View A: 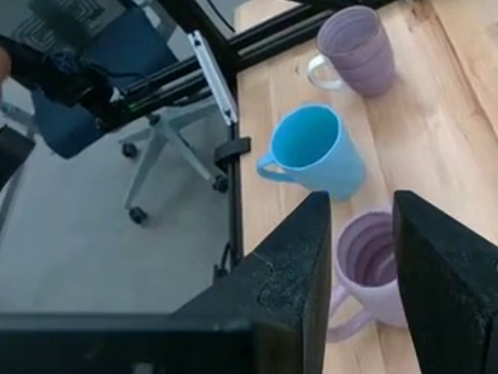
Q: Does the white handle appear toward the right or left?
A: right
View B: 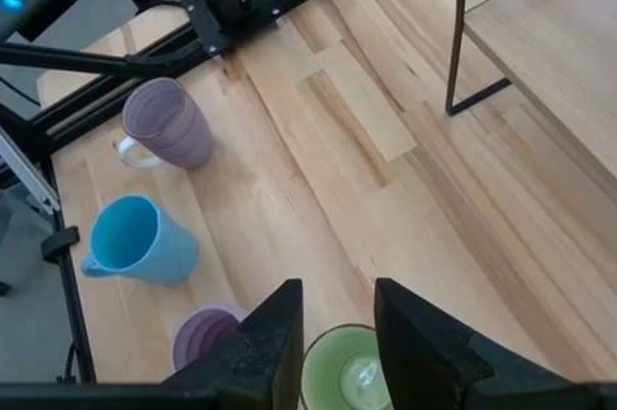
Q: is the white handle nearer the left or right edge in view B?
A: left
